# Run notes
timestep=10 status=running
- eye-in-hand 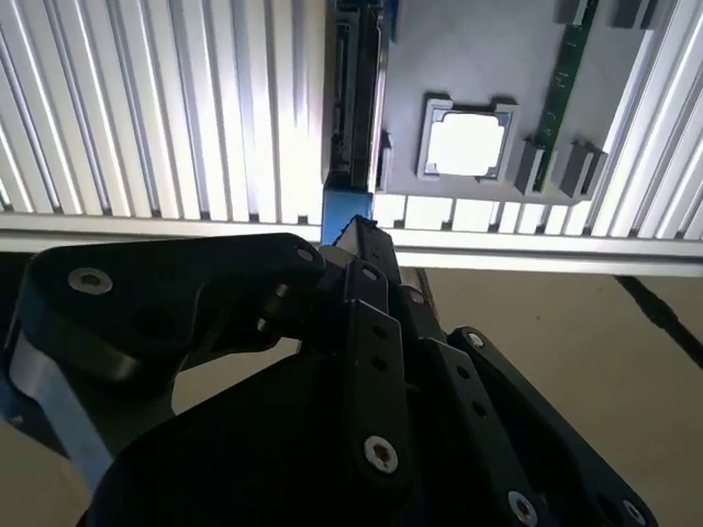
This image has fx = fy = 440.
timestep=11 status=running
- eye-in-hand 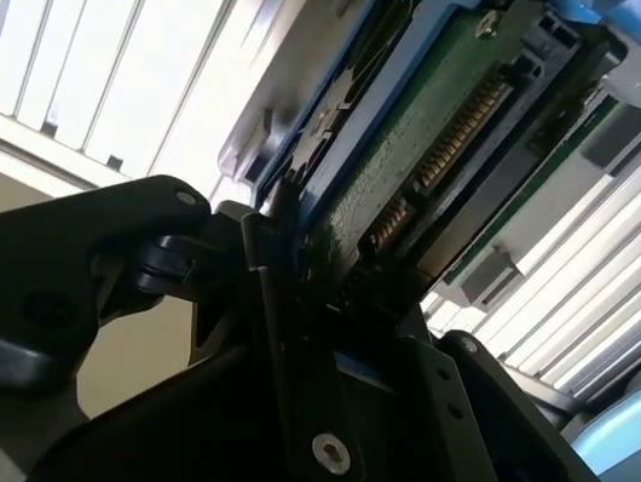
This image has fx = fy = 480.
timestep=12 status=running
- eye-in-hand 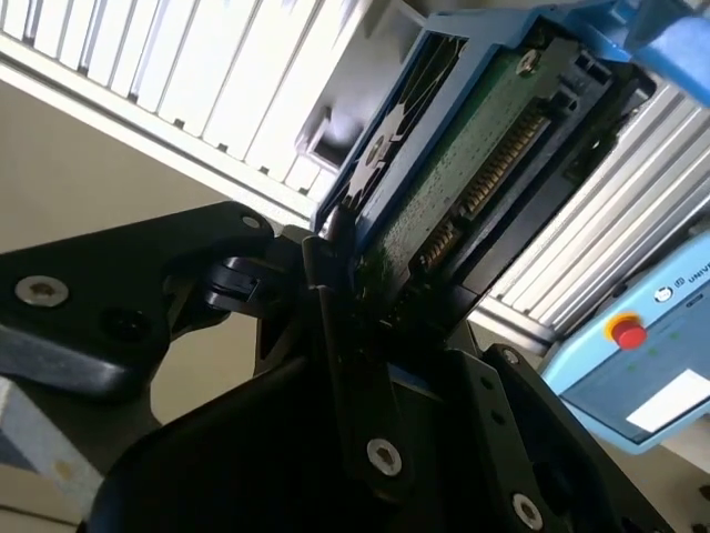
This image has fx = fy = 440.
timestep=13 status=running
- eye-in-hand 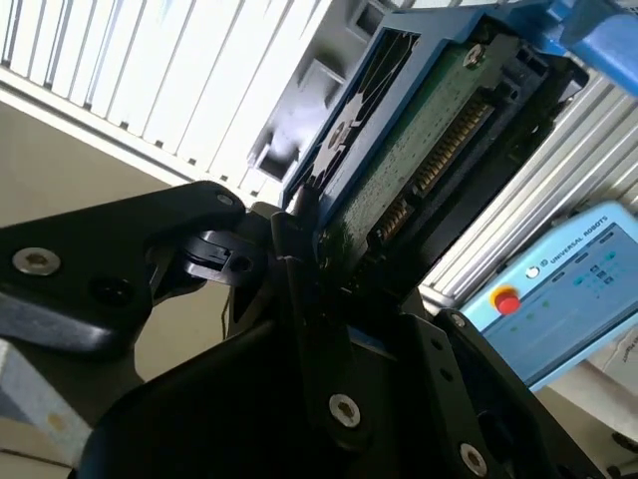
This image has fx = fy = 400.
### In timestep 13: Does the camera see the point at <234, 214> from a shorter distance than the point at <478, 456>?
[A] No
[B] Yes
[A] No

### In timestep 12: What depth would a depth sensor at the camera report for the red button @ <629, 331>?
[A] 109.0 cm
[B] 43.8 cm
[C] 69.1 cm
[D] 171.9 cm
[B] 43.8 cm

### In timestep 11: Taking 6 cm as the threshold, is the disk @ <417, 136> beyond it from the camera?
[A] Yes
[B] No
[A] Yes

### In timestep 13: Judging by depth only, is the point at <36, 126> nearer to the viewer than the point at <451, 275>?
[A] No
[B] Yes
[A] No

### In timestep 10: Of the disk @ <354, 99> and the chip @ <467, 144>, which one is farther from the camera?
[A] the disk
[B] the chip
[B] the chip

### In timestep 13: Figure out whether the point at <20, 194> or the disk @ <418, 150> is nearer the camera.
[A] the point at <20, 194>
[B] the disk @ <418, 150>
[B] the disk @ <418, 150>

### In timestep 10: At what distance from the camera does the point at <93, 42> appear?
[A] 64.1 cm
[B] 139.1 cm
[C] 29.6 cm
[C] 29.6 cm

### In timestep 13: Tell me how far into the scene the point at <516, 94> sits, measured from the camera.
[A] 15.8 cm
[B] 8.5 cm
[B] 8.5 cm

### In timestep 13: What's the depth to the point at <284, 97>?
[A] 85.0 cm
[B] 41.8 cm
[B] 41.8 cm

